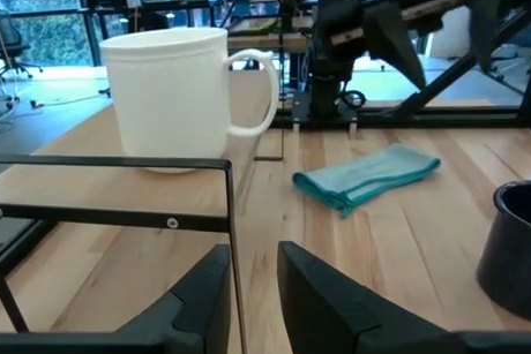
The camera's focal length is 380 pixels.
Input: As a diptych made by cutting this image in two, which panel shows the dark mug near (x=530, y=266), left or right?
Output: right
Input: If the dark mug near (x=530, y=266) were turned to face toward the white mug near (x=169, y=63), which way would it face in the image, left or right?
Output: left
